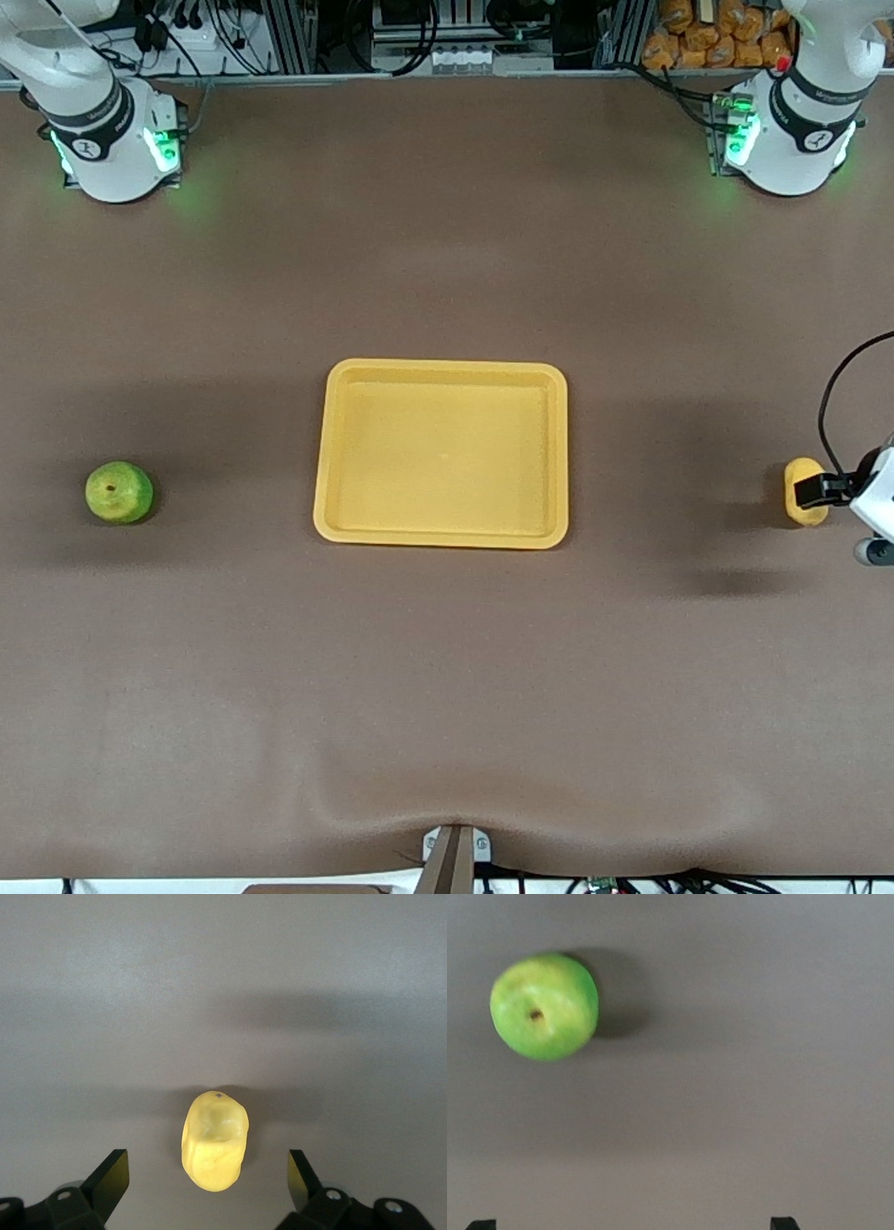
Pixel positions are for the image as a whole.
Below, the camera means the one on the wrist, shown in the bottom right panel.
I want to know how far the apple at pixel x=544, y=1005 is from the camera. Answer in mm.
332 mm
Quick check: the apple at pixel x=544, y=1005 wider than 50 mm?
yes
